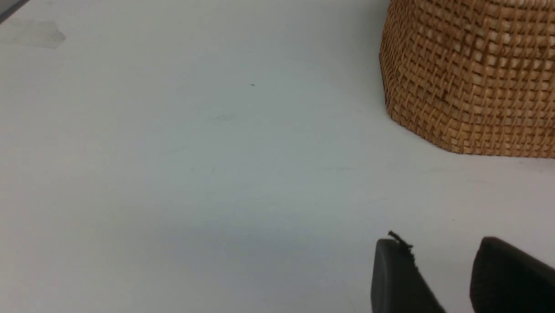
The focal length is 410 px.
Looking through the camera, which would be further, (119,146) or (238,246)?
(119,146)

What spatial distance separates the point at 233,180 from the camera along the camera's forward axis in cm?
28.0

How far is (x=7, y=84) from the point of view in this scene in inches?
14.02

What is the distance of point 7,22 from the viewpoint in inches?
17.34

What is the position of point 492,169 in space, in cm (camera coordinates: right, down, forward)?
(15.3, 0.9, 29.3)

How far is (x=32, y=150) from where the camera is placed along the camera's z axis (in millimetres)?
297

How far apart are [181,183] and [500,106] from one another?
0.219m

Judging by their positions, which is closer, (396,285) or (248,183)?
(396,285)

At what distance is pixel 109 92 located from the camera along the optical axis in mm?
351

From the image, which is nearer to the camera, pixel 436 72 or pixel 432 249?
pixel 432 249

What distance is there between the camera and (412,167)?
29.3cm

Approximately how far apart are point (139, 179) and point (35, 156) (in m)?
0.081

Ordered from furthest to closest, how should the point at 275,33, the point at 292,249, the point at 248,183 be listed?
the point at 275,33
the point at 248,183
the point at 292,249

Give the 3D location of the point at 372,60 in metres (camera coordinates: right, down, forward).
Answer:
(0.092, -0.093, 0.400)

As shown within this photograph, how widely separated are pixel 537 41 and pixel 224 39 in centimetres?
27.9

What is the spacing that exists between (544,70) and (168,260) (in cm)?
25.5

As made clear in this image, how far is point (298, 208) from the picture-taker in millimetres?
263

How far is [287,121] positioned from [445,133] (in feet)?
0.386

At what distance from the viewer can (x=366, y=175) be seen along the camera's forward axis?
0.286m

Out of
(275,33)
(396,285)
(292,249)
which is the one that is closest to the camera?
(396,285)

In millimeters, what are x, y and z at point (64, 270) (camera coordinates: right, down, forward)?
(-117, 63, 228)

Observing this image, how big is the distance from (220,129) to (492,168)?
0.201 meters

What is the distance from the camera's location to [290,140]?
31.1 centimetres
